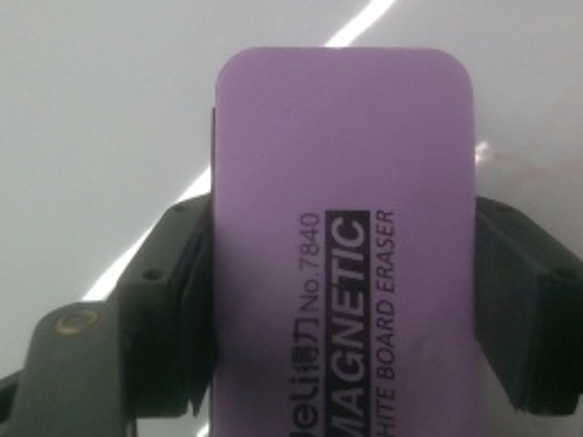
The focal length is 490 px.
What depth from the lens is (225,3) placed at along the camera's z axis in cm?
12.4

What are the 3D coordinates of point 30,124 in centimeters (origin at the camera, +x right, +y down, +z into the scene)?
(-6.7, -2.4, 12.4)

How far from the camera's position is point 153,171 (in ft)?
0.401

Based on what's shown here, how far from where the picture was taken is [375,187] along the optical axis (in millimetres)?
82

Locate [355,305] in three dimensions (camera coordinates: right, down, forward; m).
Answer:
(0.011, 0.014, 0.081)

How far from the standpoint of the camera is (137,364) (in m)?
0.068

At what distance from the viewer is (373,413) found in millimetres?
80

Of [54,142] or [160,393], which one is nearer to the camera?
[160,393]

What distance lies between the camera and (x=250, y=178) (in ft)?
0.270

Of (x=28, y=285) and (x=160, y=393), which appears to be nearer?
(x=160, y=393)

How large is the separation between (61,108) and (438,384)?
0.109 m

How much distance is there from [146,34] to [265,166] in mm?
66

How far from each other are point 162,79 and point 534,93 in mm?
94

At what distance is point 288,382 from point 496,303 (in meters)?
0.035

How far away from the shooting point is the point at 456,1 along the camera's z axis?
122 mm

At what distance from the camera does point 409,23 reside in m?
0.122

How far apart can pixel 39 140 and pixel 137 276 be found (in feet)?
0.250

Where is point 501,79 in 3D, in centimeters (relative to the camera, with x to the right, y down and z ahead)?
(5.3, -3.5, 12.1)

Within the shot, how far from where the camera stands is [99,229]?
122 mm

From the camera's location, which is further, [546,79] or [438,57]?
[546,79]
